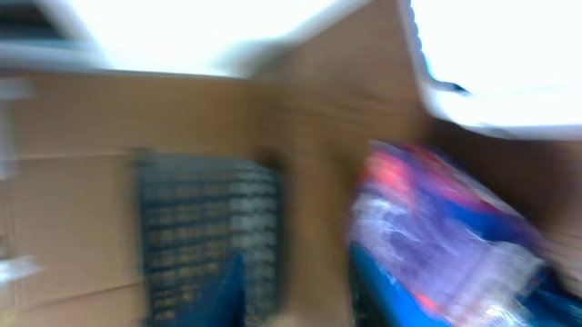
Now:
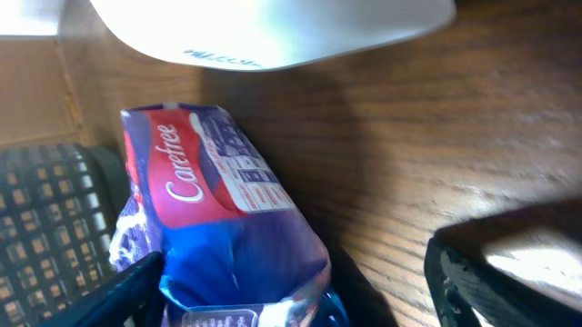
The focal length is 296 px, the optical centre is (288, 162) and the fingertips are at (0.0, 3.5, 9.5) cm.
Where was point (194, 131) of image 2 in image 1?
[445, 164]
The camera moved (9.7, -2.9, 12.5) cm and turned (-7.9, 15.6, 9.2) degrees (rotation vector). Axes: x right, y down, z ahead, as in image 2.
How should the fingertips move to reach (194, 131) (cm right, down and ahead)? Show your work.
In image 1: (445, 164)
Lens distortion: small
Corrected for the turn = (445, 164) rotated by (7.9, -15.6, -9.2) degrees = (350, 108)
Parallax in x = 350 − 194 = 156 px
Pixels from centre = 350 − 288 = 62 px
Depth = (focal length × move right − pixels from centre × move ahead) / parallax = (296 × 9.7 − 62 × 12.5) / 156 = (2871.2 − 775) / 156 = 2096.2 / 156 = 13.4 cm
Right of the camera = (x − centre x) × depth / focal length = (194 − 288) × 13.4 / 296 = -4.3 cm
Down from the camera = (y − centre y) × depth / focal length = (131 − 162) × 13.4 / 296 = -1.4 cm
Offset = (right, down, depth) − fingertips = (-4.3, -1.4, 13.4) − (0.0, 3.5, 9.5) = (-4.3, -4.9, 3.9) cm
Is that point where the fingertips would close? no
